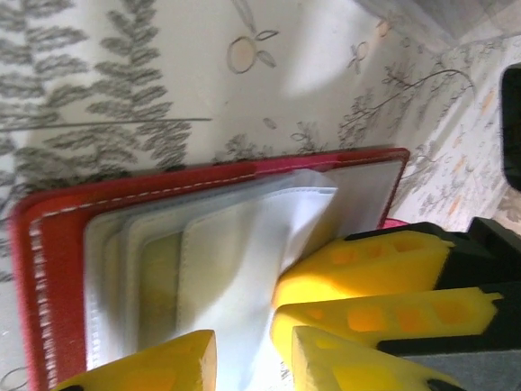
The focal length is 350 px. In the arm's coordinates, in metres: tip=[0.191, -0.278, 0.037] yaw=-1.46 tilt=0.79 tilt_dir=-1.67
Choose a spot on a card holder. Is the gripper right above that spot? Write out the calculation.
Card holder: at (238, 247)
Spot straight below the gripper: (214, 310)
Error right in the image ≈ 0.010 m
Error up in the image ≈ 0.018 m
Image right, in the arm's axes = (cos(yaw), sin(yaw)) = (cos(-1.46), sin(-1.46)) = (0.111, -0.994)
Image up, in the arm's axes = (-sin(yaw), cos(yaw)) = (0.994, 0.111)
Move = error right × image right + error up × image up = 0.010 × (0.111, -0.994) + 0.018 × (0.994, 0.111) = (0.019, -0.008) m
Goal = tip + move = (0.191, -0.278) + (0.019, -0.008) = (0.210, -0.286) m
Length of the move = √(0.019² + (-0.008)²) = 0.021 m
Lined up (within 0.02 m)? 0.021 ≥ 0.02, so no
